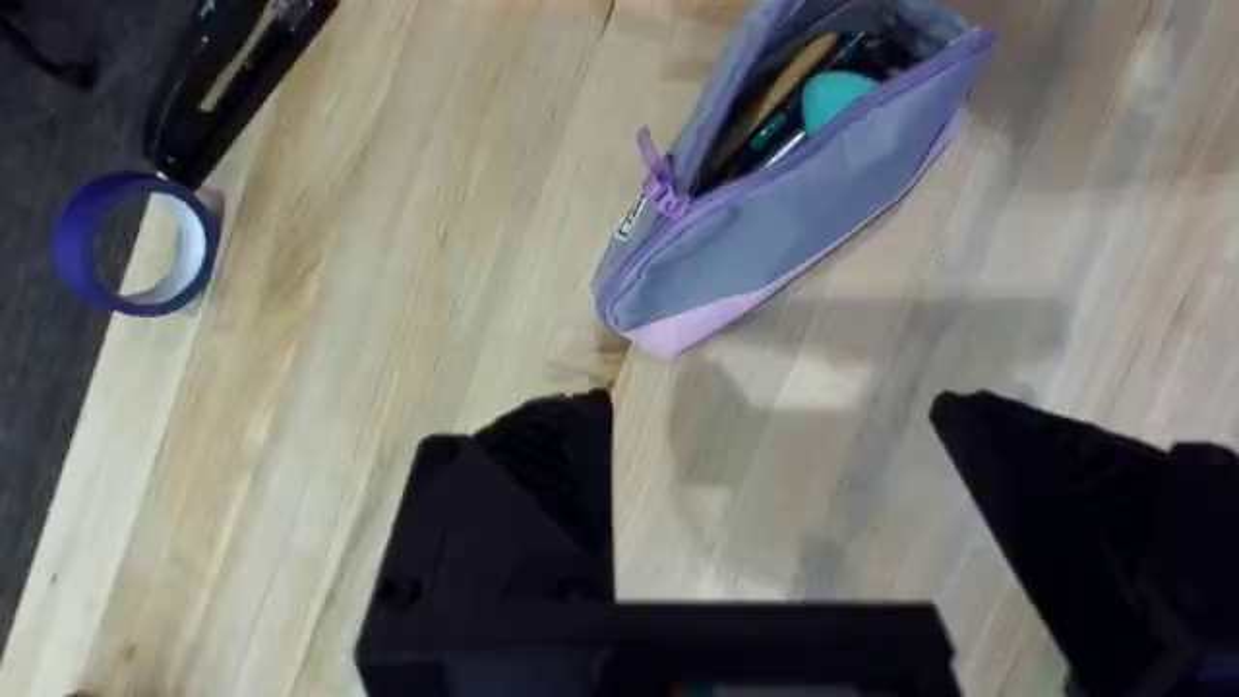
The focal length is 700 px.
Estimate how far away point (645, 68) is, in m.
0.423
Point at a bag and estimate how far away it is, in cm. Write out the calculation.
Position in the image: (711, 248)
Edge pixels: (702, 91), (856, 230)
Size in the image = sqrt((856 - 702)^2 + (230 - 91)^2) = 207 px
Physical size: about 9.8 cm
Distance = focal length * physical size / size in the image = 700 * 9.8 / 207 = 33.1 cm
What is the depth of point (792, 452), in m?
0.390
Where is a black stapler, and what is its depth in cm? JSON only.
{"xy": [246, 37], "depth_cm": 48.3}
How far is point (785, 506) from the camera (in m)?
0.391
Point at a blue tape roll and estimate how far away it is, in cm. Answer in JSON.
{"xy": [122, 184], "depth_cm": 45.2}
